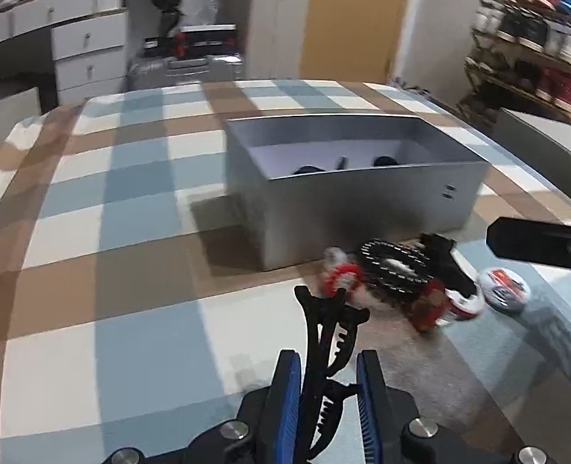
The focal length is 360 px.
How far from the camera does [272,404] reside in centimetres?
8.4

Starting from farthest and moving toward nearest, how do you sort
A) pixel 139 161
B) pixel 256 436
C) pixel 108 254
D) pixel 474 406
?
pixel 139 161 → pixel 108 254 → pixel 474 406 → pixel 256 436

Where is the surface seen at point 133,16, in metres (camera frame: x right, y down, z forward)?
(-0.827, -1.151, 1.525)

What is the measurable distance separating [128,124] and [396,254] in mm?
363

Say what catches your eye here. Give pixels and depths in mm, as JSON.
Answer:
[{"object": "black clip", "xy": [322, 319], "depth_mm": 127}, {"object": "box", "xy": [368, 208], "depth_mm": 214}]

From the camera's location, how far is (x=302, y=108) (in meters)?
0.481

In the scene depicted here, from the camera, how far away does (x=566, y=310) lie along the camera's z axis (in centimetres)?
20.3

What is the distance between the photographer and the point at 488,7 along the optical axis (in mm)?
1261

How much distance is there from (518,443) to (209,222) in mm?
238

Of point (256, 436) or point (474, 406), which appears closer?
point (256, 436)

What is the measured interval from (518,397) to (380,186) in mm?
147

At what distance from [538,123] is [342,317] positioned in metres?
0.581

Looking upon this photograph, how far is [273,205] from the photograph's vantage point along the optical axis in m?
0.181

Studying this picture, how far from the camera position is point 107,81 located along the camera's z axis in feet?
4.489

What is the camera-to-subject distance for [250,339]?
0.176 m

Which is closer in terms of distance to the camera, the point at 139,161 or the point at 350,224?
the point at 350,224

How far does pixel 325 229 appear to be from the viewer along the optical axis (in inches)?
8.16

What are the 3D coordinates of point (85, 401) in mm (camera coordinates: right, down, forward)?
(-98, 76, 137)
